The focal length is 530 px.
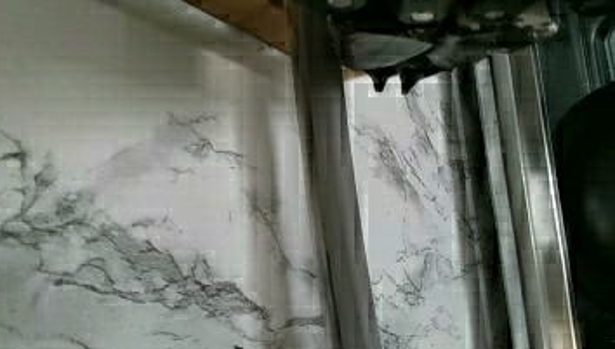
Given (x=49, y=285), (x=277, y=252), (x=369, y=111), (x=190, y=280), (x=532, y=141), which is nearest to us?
(x=49, y=285)

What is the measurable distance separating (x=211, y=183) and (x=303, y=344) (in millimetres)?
72

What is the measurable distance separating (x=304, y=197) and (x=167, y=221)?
67 millimetres

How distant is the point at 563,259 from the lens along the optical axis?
0.981 feet

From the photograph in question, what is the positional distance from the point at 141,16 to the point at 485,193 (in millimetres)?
254

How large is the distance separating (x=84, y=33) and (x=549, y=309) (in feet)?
0.891

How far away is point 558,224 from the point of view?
0.992 ft

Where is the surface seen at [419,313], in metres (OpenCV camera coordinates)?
(0.056, 0.070, 0.271)

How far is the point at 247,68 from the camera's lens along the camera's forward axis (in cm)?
19.6

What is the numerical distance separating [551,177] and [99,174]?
0.831 ft

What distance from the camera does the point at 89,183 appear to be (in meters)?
0.142

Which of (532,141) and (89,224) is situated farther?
(532,141)

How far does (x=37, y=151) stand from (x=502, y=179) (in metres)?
0.263

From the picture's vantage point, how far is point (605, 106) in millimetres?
324

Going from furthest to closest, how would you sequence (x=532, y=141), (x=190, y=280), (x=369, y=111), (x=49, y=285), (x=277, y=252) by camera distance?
(x=532, y=141)
(x=369, y=111)
(x=277, y=252)
(x=190, y=280)
(x=49, y=285)

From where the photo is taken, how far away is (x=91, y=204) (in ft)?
0.464

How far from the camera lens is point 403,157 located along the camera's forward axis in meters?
0.283

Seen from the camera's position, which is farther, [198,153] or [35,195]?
[198,153]

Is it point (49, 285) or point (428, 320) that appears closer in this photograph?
point (49, 285)

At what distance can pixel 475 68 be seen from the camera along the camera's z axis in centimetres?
33.7

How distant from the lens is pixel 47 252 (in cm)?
13.1

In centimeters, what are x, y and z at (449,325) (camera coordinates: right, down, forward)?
(7.7, 8.2, 29.3)

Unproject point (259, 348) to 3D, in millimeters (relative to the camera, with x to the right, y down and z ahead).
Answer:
(-16, 59, 182)
